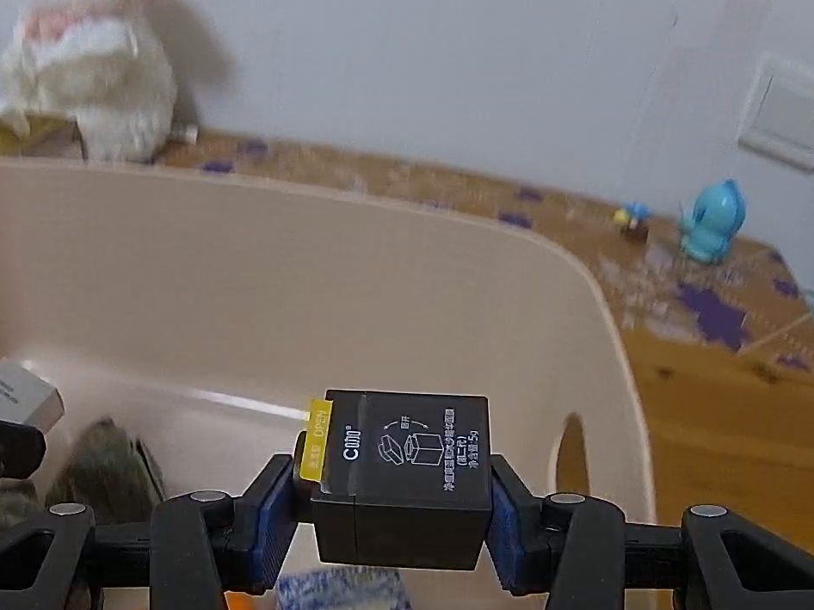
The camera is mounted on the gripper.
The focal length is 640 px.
Any idea how far the blue figurine @ x=717, y=213 is from the black box @ x=401, y=493, in centimeters? Digits only. 44.9
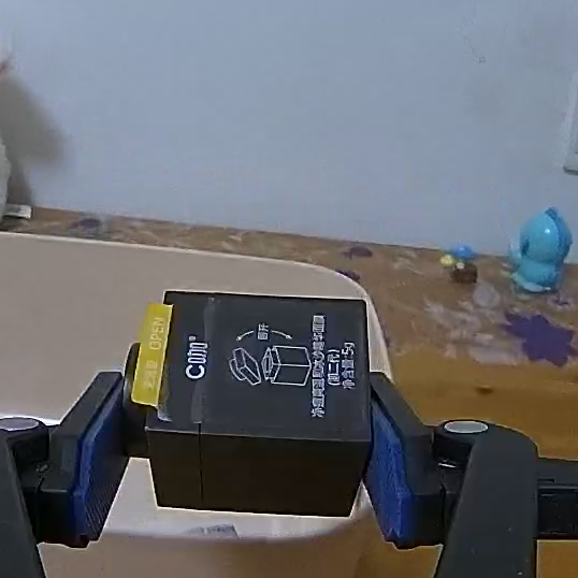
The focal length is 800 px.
Any idea how far the blue figurine @ x=545, y=241 is from the black box @ x=258, y=420, in centimeters? Digits only. 56.7
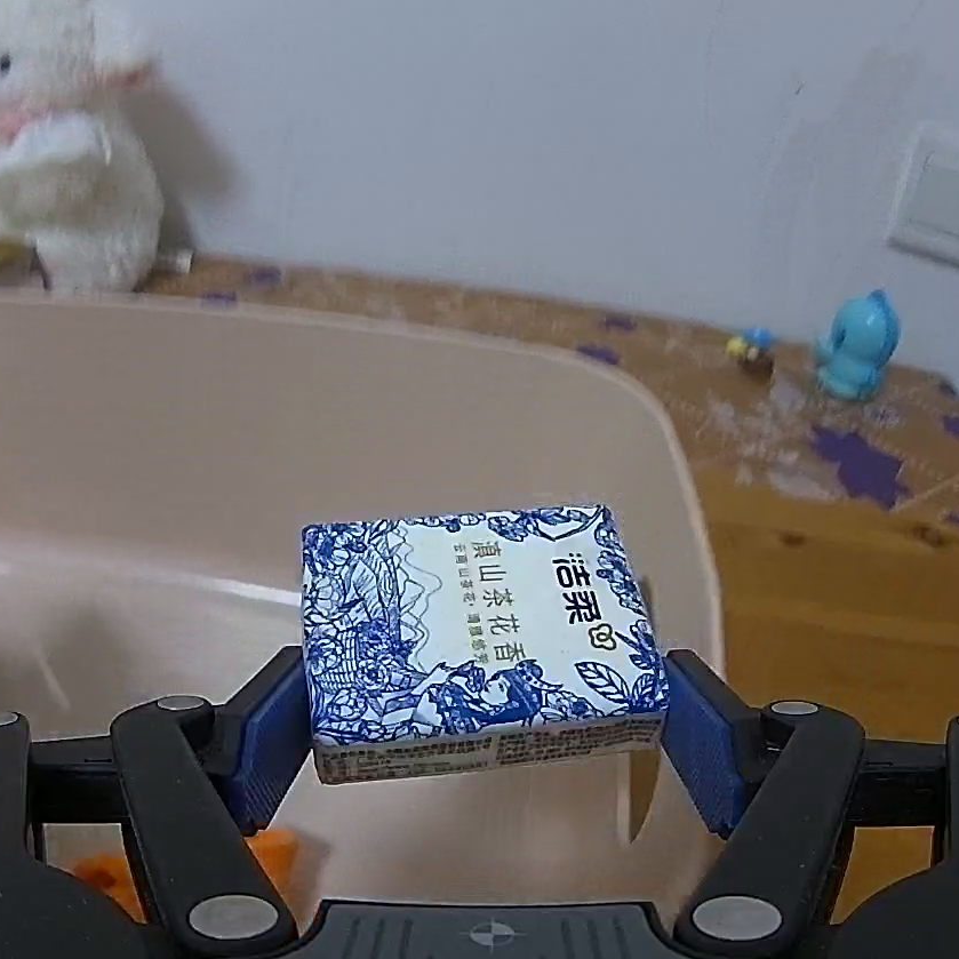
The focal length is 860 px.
Any idea how far the blue-and-white box @ x=493, y=637 is from the large beige tub @ x=125, y=466, in centimeters? Digits only. 21.4
